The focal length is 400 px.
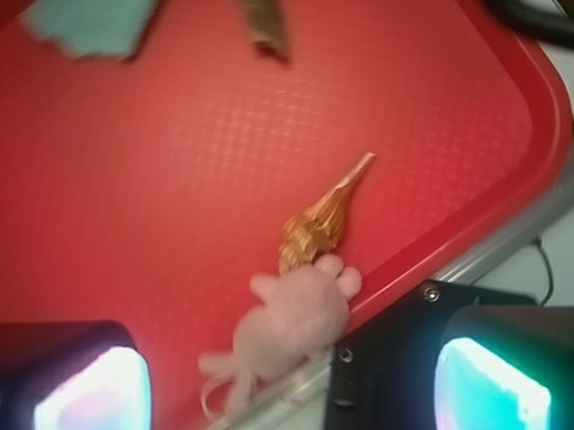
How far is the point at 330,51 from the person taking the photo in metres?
0.241

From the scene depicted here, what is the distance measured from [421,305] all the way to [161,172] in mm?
173

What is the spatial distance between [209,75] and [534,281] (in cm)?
23.9

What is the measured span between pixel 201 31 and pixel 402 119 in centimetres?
13.7

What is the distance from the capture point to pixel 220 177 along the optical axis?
0.243m

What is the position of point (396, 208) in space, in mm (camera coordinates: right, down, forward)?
(67, -4, 242)

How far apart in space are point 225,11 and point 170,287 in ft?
0.577

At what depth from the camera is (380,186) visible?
24.2 centimetres

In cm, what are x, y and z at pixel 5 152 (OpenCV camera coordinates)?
(-18.3, -4.0, 24.5)

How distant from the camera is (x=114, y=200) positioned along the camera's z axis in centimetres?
24.4

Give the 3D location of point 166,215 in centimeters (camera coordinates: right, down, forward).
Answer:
(-7.4, 0.0, 24.4)

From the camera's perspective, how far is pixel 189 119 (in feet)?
0.797

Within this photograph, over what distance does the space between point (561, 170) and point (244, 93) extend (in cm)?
19.5

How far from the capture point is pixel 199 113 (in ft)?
0.797

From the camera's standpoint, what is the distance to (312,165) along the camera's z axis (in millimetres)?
242

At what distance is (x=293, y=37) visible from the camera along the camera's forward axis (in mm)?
241

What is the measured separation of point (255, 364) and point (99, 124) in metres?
0.173

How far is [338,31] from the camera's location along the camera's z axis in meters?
0.241
